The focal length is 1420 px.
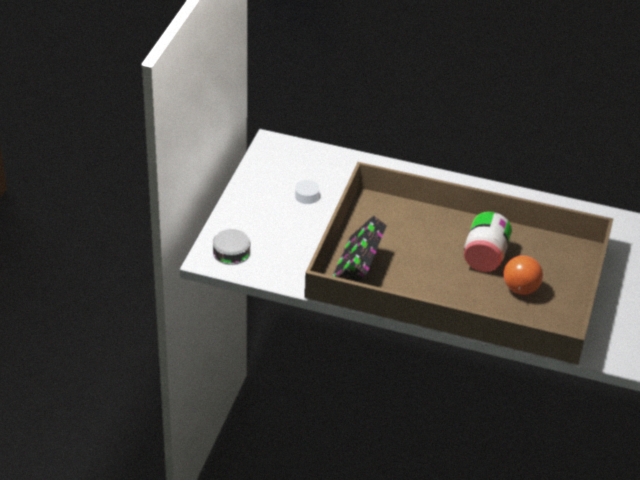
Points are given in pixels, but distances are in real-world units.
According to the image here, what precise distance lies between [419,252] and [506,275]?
0.222m

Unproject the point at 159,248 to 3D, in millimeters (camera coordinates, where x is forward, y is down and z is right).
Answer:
(3090, 18, -349)

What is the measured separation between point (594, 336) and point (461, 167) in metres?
1.932

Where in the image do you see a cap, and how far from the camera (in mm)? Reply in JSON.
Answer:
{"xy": [307, 192], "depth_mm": 3292}

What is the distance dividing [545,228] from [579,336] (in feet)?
1.355

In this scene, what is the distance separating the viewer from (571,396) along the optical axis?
412.7cm

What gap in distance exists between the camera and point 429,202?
3313 mm

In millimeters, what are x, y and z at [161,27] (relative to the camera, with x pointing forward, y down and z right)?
(5463, -817, -609)

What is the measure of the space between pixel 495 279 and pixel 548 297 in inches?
4.84

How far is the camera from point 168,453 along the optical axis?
355.9 centimetres

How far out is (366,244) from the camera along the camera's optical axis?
3.067m

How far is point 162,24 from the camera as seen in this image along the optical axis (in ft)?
17.973

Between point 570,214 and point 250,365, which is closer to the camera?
point 570,214

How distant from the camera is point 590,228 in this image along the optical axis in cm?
321.8

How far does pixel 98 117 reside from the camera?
502.9 cm

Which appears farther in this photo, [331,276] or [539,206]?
[539,206]

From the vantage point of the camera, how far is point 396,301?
299.6cm

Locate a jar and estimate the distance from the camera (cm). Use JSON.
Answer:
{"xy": [487, 241], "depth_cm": 309.7}
